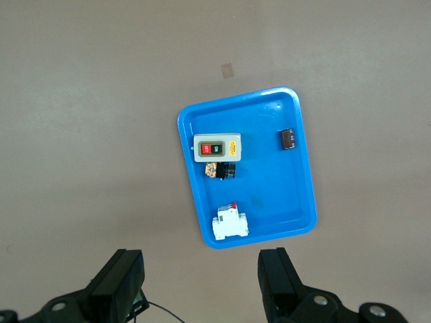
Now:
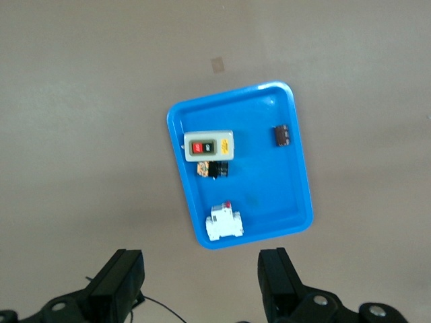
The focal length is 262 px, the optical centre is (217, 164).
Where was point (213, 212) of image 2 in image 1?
[219, 213]
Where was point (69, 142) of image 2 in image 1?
[83, 141]
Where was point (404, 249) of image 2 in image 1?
[406, 254]
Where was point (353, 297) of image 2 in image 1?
[354, 298]
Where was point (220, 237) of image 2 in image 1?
[226, 236]
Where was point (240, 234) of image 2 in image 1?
[245, 234]
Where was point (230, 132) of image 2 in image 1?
[238, 135]
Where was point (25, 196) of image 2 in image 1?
[38, 193]
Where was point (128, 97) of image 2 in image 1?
[141, 100]
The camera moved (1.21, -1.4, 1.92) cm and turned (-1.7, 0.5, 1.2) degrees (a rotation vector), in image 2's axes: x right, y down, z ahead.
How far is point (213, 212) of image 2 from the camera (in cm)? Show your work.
In image 1: (219, 213)
Lens distortion: small
Corrected for the turn = (219, 213) rotated by (1.7, -0.5, -1.2) degrees = (218, 205)
Parallax in y = 205 - 212 = -7 px, too small to triangulate
Estimated depth ≈ 56.5 cm
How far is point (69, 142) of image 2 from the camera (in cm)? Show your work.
In image 1: (83, 141)
Lens distortion: small
Corrected for the turn = (83, 141) rotated by (1.7, -0.5, -1.2) degrees = (79, 136)
Parallax in x = 79 - 69 = 10 px
Pixels from centre = 79 - 217 = -138 px
Depth = (focal length * move right - pixels from centre * move ahead) / parallax = (262 * 1.21 - (-138) * 1.92) / 10 = (317.02 - (-264.96)) / 10 = 581.98 / 10 = 58.2 cm
